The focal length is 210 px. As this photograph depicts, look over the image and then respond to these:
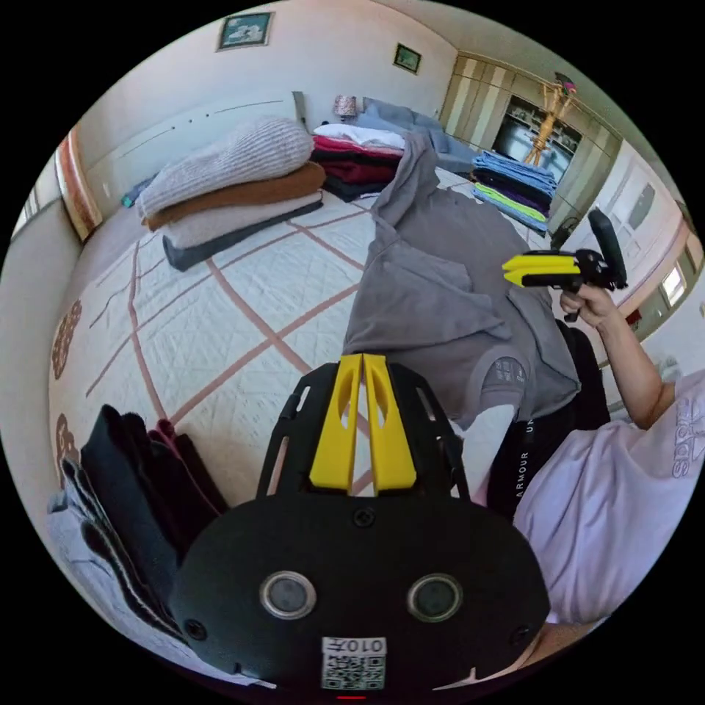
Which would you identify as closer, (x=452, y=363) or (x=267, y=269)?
(x=452, y=363)

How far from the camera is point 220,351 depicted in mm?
242

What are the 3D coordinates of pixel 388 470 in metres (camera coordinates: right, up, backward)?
(0.012, -0.038, -0.064)

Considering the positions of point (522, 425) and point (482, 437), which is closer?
point (482, 437)

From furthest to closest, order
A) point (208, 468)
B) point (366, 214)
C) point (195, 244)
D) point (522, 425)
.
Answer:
point (366, 214) → point (522, 425) → point (195, 244) → point (208, 468)

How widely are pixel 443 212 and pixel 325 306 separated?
1.656 ft

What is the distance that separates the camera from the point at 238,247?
0.33 m

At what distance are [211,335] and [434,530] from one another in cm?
31.8

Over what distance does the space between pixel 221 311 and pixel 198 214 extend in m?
0.18

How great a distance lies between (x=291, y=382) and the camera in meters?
0.23

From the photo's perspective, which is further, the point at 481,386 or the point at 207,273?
the point at 207,273

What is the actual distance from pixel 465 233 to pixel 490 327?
1.134 ft

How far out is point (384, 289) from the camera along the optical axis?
288mm

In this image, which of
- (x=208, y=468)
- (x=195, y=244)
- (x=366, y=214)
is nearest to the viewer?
(x=208, y=468)

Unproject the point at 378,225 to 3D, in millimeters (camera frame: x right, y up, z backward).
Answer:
(52, 288, -389)

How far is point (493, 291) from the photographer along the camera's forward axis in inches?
13.36

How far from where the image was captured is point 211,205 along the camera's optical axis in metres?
0.23

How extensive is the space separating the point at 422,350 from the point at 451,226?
424mm

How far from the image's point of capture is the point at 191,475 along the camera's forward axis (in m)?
0.16

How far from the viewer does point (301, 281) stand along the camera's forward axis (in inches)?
11.90

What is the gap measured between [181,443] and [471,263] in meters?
0.58

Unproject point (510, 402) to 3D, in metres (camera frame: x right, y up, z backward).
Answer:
(0.235, -0.065, -0.254)

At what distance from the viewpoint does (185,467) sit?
6.41 inches
